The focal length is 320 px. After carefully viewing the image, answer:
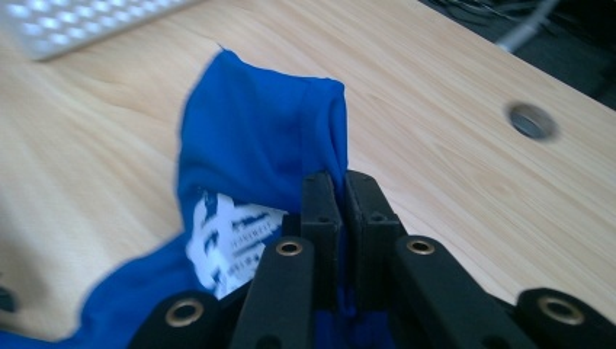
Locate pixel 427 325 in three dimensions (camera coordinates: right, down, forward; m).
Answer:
(0.021, 0.026, 0.055)

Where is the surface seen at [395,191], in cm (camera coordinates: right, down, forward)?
(6.9, 1.2, 24.3)

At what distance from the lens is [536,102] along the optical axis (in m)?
0.32

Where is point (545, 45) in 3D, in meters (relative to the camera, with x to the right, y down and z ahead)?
(1.221, -0.663, 1.598)

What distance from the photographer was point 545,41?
161.4 cm

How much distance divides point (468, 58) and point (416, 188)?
192 mm

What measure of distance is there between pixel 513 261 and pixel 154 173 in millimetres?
266

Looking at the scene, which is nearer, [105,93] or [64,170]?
[64,170]

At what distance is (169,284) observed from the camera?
0.18 metres

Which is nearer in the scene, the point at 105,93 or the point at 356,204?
the point at 356,204

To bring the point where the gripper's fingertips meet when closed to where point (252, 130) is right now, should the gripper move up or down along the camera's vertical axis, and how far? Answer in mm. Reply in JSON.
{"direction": "up", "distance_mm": 30}

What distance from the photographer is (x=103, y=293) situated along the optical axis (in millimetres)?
176

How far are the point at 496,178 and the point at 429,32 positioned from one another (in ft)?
0.65

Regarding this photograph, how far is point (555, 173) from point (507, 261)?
0.11m

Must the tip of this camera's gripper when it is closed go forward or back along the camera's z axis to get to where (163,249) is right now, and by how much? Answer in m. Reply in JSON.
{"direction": "forward", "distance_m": 0.082}

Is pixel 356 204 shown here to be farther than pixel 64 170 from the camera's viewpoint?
No

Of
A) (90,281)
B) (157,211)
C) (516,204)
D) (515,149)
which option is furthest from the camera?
(515,149)

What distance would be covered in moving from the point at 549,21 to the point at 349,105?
2.06m

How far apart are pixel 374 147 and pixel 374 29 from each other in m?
0.17

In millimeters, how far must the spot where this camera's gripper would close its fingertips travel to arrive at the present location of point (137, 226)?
155

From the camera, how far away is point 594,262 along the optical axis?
0.23m

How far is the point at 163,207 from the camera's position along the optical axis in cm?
21.6

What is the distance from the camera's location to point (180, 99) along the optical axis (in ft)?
0.88

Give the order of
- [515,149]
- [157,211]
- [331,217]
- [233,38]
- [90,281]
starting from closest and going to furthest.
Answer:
[331,217] < [90,281] < [157,211] < [515,149] < [233,38]

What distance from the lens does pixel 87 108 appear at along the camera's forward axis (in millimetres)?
254

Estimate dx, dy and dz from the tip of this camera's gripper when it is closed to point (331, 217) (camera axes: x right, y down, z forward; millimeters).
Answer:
(-3, 2, -32)

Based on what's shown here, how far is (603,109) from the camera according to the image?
0.32 meters
